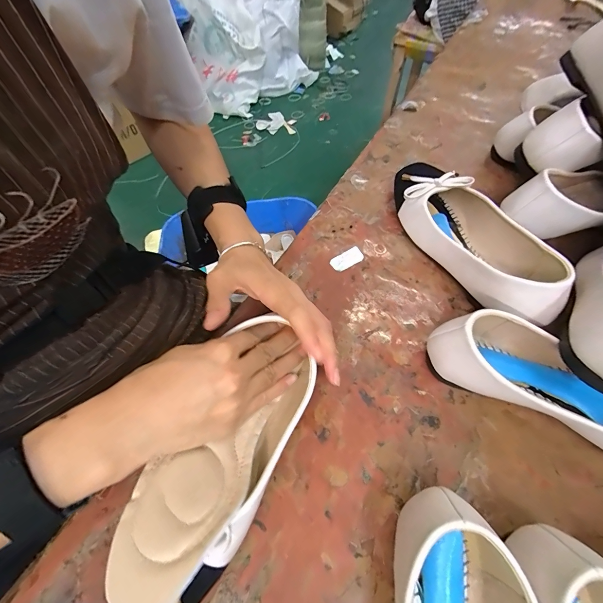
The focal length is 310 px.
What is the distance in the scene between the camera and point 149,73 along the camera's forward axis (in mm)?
259

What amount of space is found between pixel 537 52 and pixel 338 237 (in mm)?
645

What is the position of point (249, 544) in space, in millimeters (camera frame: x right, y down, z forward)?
(-39, 181, 228)

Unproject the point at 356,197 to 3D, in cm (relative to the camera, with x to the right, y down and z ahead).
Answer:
(7.3, -13.9, 40.9)

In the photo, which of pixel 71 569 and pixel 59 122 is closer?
pixel 59 122

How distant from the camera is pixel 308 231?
1.255 ft

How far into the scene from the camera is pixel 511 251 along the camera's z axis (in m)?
0.320

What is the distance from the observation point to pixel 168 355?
0.225m

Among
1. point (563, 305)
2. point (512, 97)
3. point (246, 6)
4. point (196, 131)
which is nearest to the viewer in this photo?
point (563, 305)

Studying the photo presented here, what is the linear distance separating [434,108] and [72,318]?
59.9 cm

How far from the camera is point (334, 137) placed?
1.890 meters

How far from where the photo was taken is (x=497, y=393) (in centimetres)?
23.2

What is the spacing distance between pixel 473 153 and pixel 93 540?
610mm

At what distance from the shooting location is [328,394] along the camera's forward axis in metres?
0.281

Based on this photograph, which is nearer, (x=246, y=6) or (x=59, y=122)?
(x=59, y=122)

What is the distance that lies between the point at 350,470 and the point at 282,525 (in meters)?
0.065

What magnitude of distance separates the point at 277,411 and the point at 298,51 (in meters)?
2.416

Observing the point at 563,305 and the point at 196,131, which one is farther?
the point at 196,131

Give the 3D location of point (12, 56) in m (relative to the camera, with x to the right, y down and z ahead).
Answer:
(-0.149, -0.126, 0.158)

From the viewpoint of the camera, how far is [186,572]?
17.5 centimetres

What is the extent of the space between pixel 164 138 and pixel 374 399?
1.135 feet

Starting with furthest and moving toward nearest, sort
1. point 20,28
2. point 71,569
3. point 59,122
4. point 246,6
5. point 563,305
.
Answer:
point 246,6 → point 563,305 → point 71,569 → point 59,122 → point 20,28

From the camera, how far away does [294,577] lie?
21.6cm
